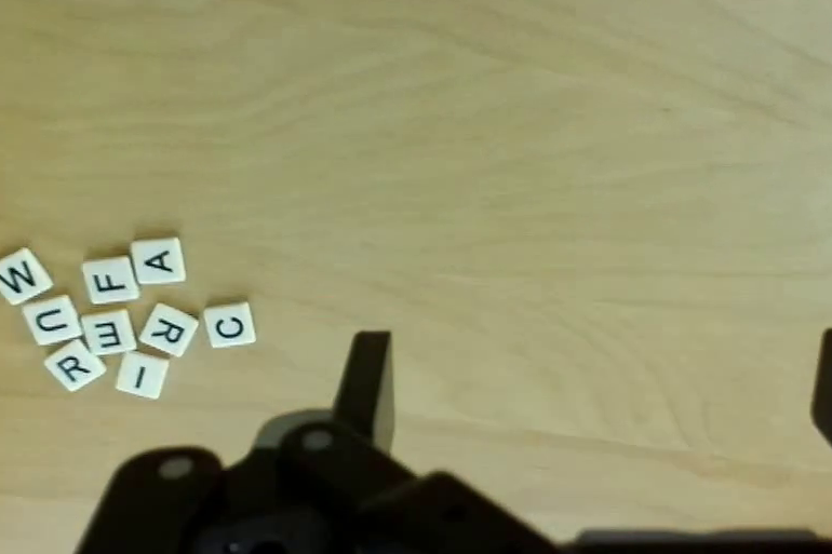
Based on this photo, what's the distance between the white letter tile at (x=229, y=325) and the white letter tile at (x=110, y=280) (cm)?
5.1 cm
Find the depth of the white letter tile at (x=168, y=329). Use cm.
33.9 cm
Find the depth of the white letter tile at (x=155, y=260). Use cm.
32.7 cm
